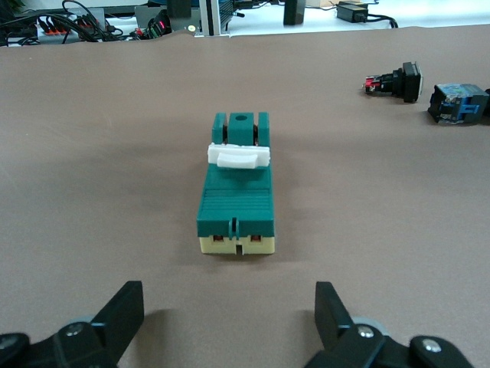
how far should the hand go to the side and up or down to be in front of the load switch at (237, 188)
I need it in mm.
Right: 4 mm; up: 60 mm.
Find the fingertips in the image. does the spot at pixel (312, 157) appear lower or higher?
Higher.
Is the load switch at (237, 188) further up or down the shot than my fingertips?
Up.
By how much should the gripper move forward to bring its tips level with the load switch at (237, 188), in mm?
Around 22 mm.
